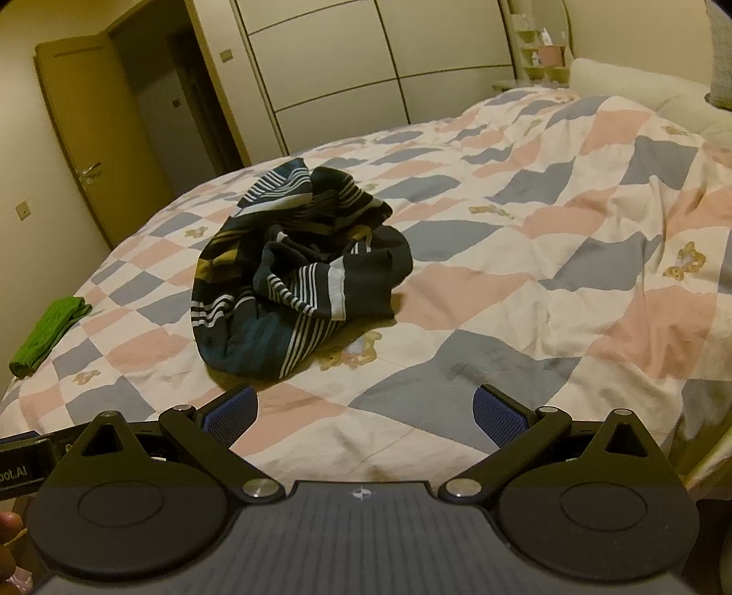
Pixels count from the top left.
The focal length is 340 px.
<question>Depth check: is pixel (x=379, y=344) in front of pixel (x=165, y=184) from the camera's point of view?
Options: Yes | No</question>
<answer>Yes</answer>
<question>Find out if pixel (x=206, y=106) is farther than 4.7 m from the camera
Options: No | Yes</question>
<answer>No</answer>
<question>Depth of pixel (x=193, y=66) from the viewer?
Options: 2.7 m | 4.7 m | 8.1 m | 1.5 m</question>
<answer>2.7 m</answer>
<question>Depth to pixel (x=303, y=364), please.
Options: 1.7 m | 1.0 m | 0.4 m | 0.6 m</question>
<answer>0.4 m</answer>
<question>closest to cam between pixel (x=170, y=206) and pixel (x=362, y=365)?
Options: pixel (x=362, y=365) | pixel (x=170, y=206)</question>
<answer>pixel (x=362, y=365)</answer>
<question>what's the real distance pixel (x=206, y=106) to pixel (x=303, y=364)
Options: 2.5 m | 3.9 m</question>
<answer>3.9 m</answer>
